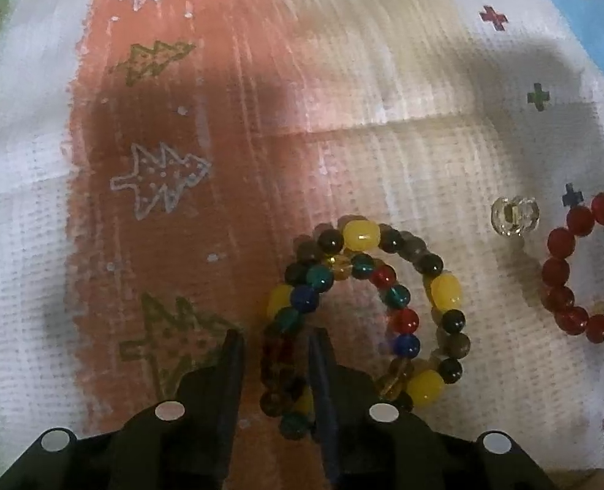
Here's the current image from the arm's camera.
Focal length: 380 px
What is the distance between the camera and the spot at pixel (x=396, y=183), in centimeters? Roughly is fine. 15 cm
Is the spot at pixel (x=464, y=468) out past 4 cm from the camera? yep
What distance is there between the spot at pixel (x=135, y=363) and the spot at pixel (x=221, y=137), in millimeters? 95 mm
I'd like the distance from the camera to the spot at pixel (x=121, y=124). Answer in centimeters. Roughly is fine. 15 cm
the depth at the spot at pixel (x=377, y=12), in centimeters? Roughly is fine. 17 cm
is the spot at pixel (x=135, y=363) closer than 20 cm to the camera yep
